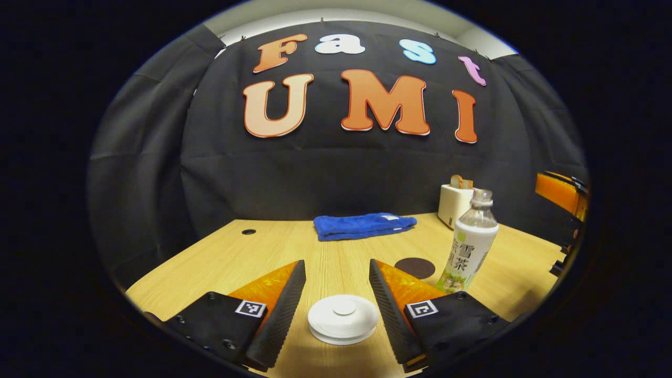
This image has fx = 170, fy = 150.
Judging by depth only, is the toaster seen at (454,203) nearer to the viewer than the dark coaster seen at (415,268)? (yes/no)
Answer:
No.
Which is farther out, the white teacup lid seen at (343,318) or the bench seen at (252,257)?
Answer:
bench
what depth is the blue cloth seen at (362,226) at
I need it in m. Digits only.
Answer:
0.541
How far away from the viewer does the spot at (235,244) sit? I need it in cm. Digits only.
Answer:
43.2
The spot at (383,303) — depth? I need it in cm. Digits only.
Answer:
8.3
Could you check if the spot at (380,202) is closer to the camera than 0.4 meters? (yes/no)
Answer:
No.
